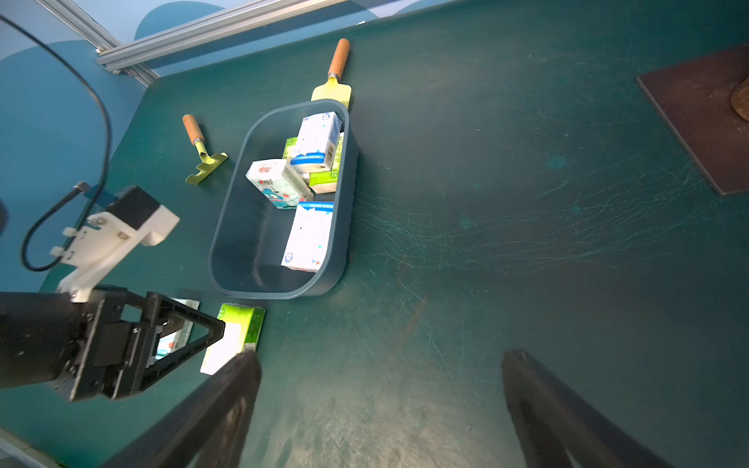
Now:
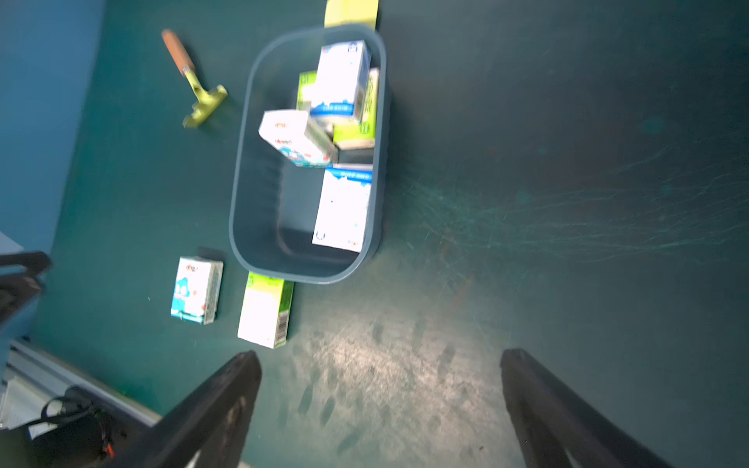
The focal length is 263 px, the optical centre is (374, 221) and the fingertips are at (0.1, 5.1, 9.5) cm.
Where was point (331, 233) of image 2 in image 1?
[297, 253]
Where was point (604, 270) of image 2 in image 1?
[537, 281]
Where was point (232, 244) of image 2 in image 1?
[209, 269]
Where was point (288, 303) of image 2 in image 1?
[255, 335]
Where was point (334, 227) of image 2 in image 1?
[300, 249]
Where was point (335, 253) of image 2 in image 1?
[301, 278]
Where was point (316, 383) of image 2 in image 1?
[275, 425]
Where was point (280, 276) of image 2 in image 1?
[249, 301]
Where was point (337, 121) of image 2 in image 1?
[312, 168]
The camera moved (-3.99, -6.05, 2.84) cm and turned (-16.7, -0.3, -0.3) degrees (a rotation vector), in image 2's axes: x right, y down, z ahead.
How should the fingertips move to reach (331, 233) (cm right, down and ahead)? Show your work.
In image 1: (297, 253)
Lens distortion: small
Corrected for the turn = (297, 253) rotated by (16.7, 0.3, 0.3) degrees = (298, 175)
Disparity in y = 175 - 233 = -58 px
Pixels from centre = 175 - 221 = -46 px
Depth = (focal length * move down - pixels from centre * move ahead) / disparity = (263 * (-6.05) - (-46) * 2.84) / (-58) = (-1591.15 - (-130.64)) / (-58) = -1460.51 / (-58) = 25.2 cm
Right of the camera ≈ -4.1 cm
Down from the camera ≈ 1.0 cm
From the fingertips = (right, down, depth) - fingertips = (-4.1, 1.0, 25.2) - (0.1, 5.1, 9.5) = (-4.2, -4.1, 15.7) cm
If I closed now, would that point be between the fingertips? no
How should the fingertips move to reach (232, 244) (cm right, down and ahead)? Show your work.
In image 1: (209, 269)
Lens distortion: small
Corrected for the turn = (209, 269) rotated by (16.7, 0.3, 0.3) degrees = (212, 191)
Disparity in y = 191 - 244 = -53 px
Pixels from centre = 191 - 221 = -30 px
Depth = (focal length * move down - pixels from centre * move ahead) / disparity = (263 * (-6.05) - (-30) * 2.84) / (-53) = (-1591.15 - (-85.2)) / (-53) = -1505.95 / (-53) = 28.4 cm
Right of the camera ≈ -15.4 cm
Down from the camera ≈ 2.3 cm
From the fingertips = (right, down, depth) - fingertips = (-15.4, 2.3, 28.4) - (0.1, 5.1, 9.5) = (-15.5, -2.8, 18.9) cm
If I closed now, would that point be between the fingertips? no
